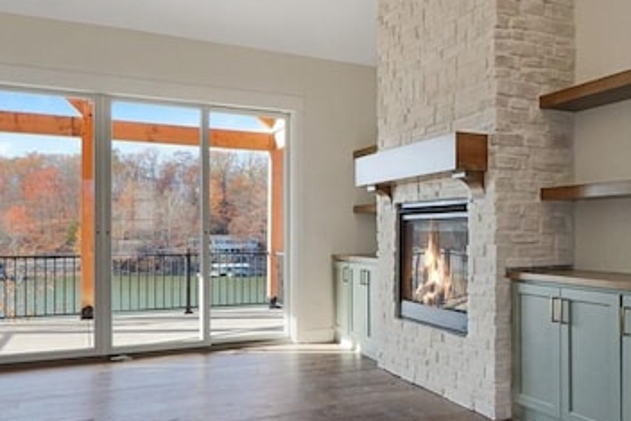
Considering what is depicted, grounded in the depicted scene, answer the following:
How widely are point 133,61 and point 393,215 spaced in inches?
113

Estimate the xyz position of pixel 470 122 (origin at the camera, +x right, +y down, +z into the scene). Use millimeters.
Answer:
(1018, -571, 3706)

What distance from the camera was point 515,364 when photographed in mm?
3372

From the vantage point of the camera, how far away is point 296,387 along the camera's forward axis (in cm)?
426

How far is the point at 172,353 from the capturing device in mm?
5640

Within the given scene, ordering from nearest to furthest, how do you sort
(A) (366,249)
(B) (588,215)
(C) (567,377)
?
(C) (567,377)
(B) (588,215)
(A) (366,249)

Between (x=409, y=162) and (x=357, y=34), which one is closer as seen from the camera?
(x=409, y=162)

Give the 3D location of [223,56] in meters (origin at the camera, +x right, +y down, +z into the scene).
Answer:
(-0.88, -1.51, 5.93)

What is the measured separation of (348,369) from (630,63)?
3123 mm

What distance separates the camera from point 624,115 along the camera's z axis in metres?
3.23

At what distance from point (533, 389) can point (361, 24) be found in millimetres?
4045

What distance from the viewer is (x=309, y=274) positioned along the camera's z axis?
6069 mm

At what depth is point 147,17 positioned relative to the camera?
18.2 feet

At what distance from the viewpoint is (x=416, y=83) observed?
4406mm

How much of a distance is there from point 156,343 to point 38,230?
4.79 ft

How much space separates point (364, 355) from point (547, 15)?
10.8ft

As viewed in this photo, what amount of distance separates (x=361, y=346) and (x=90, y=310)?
2523 mm

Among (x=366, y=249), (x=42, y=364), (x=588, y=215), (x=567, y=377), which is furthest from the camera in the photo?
(x=366, y=249)

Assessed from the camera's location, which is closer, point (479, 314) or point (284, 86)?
point (479, 314)

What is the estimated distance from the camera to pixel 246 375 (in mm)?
4675

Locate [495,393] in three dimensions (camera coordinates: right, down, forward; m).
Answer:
(1.11, 1.12, 3.38)

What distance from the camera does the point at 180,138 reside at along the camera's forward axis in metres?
5.88
